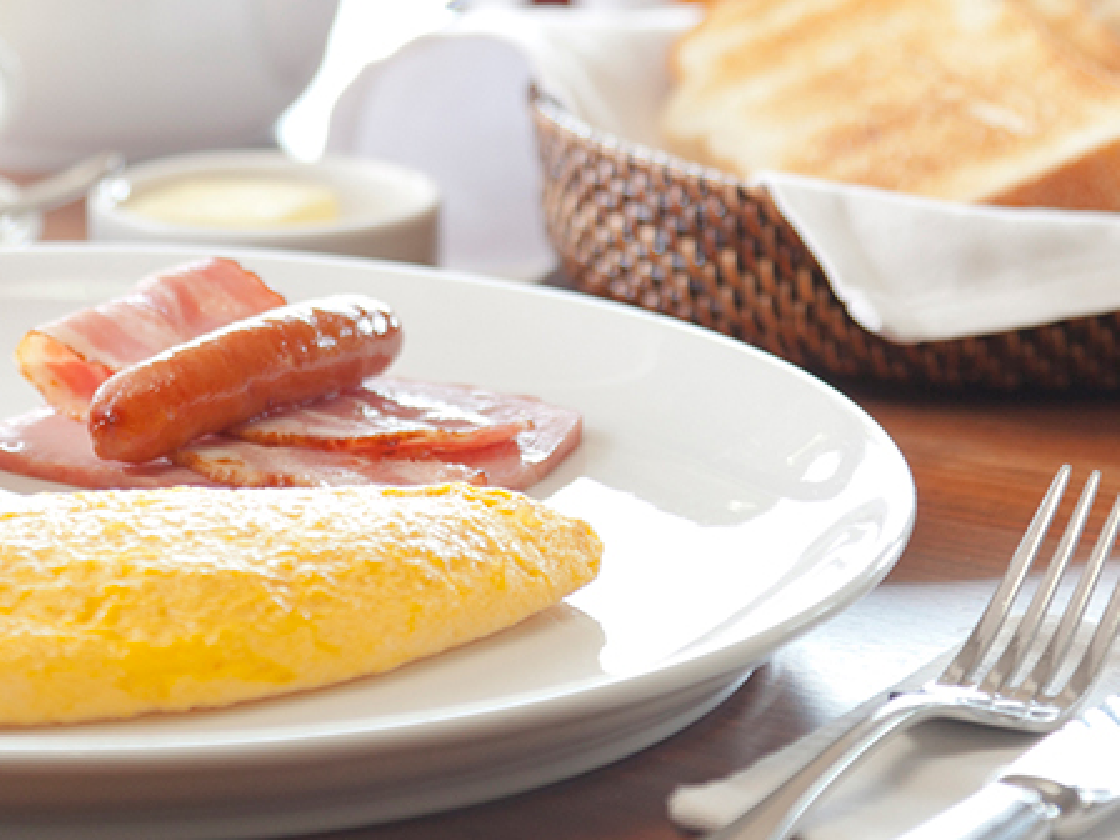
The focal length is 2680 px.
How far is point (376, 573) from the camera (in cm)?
37.0
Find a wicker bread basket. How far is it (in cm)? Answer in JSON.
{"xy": [806, 321], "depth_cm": 51.8}
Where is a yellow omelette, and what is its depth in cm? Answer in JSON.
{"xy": [111, 601], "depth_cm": 35.7}
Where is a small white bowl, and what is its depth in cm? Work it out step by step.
Location: (351, 183)
Edge pixels: (91, 196), (438, 213)
Apparent size = sqrt((438 - 91)**2 + (213 - 196)**2) = 347 px
Real size ~ 7.8 cm
Depth = focal length * real size / apparent size = 2680 * 7.8 / 347 = 60.2 cm
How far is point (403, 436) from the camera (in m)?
0.453
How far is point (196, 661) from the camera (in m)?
0.353
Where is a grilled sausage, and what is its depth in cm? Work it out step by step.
Location: (241, 376)
Edge pixels: (91, 431), (396, 318)
Apparent size = sqrt((396 - 91)**2 + (431 - 318)**2) = 325 px
Real size ~ 5.5 cm
Depth = focal length * real size / apparent size = 2680 * 5.5 / 325 = 45.4 cm
